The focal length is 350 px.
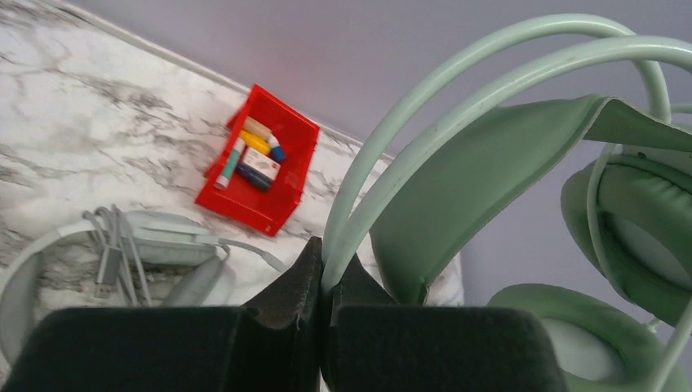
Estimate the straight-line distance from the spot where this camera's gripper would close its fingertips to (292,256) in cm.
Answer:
41.0

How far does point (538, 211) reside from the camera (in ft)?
2.482

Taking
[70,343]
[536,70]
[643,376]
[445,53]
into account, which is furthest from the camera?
[445,53]

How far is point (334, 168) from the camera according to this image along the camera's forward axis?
0.660m

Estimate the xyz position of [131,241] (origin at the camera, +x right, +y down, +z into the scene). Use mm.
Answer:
(-213, 40, 342)

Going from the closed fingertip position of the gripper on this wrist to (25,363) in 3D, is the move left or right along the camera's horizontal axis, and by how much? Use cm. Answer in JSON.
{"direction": "left", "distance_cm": 2.1}

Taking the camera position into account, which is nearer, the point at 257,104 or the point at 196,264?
the point at 196,264

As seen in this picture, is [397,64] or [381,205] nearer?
[381,205]

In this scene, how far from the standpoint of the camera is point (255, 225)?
495mm

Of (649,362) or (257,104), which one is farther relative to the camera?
(257,104)

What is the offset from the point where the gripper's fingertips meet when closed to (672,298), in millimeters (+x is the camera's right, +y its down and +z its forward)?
(173, 32, 31)

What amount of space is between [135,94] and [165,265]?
24.2cm

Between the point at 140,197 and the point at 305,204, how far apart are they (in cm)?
24.5

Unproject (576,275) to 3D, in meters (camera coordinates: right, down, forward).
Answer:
(0.433, 0.144, 0.667)

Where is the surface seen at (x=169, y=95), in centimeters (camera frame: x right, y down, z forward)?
(-25.5, -14.9, 49.7)

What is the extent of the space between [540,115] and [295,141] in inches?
19.33

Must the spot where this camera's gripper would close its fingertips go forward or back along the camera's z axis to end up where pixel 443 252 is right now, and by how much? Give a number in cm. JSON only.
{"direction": "back", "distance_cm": 4.4}

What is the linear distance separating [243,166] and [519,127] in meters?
0.466

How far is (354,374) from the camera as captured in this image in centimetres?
3.0

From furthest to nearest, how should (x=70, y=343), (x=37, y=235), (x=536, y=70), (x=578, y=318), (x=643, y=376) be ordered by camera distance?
1. (x=37, y=235)
2. (x=578, y=318)
3. (x=643, y=376)
4. (x=536, y=70)
5. (x=70, y=343)

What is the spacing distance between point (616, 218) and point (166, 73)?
550 millimetres

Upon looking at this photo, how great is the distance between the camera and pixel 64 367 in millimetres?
30

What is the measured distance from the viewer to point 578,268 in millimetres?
667

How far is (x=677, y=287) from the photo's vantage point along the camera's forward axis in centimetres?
17.8

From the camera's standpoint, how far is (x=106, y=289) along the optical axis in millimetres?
330

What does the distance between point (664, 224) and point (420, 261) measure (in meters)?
0.121

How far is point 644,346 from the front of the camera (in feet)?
0.631
